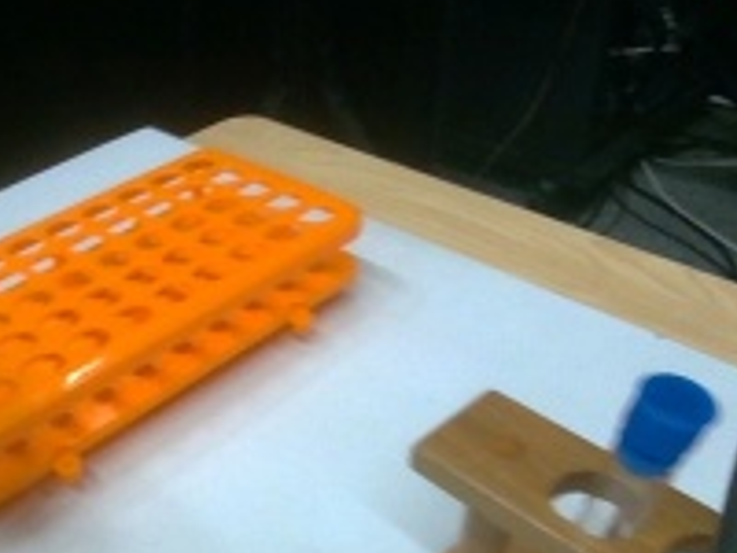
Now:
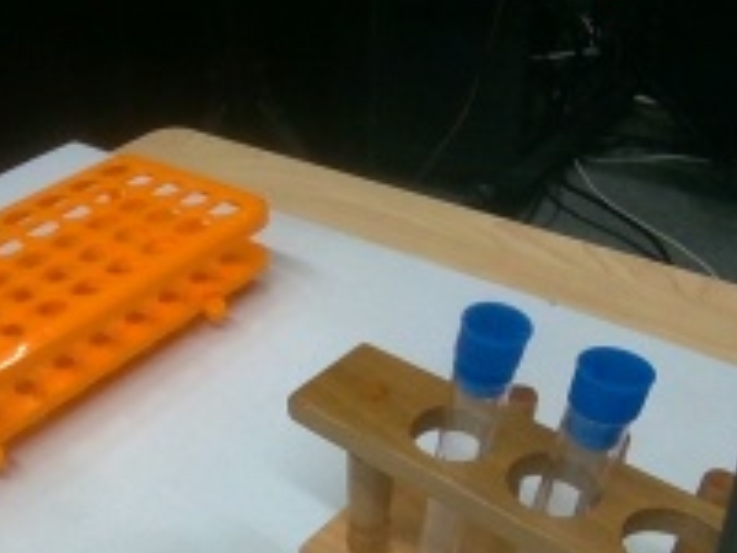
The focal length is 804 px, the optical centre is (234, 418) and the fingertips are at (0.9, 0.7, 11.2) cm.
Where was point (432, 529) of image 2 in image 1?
out of view
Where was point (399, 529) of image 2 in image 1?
out of view
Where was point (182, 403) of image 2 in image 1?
[265, 420]
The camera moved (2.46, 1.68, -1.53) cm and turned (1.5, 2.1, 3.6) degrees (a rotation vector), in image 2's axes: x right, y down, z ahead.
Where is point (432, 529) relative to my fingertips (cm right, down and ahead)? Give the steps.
Same point in image 1: out of view, so can't triangulate
Depth ≈ 23.5 cm
Right of the camera = (x - centre x) · depth / focal length = (432 - 234) · 23.5 / 804 = 5.8 cm
Down from the camera = (y - centre y) · depth / focal length = (529 - 418) · 23.5 / 804 = 3.2 cm
Offset = (right, down, depth) - fingertips = (5.8, 3.2, 23.5) - (0.9, 0.7, 11.2) = (4.9, 2.5, 12.3) cm
Is that point where the fingertips would close? no
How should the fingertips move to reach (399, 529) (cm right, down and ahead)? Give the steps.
Same point in image 1: out of view, so can't triangulate
Depth ≈ 28.1 cm
Right of the camera = (x - centre x) · depth / focal length = (399 - 234) · 28.1 / 804 = 5.8 cm
Down from the camera = (y - centre y) · depth / focal length = (529 - 418) · 28.1 / 804 = 3.9 cm
Offset = (right, down, depth) - fingertips = (5.8, 3.9, 28.1) - (0.9, 0.7, 11.2) = (4.9, 3.2, 16.9) cm
Is that point where the fingertips would close? no
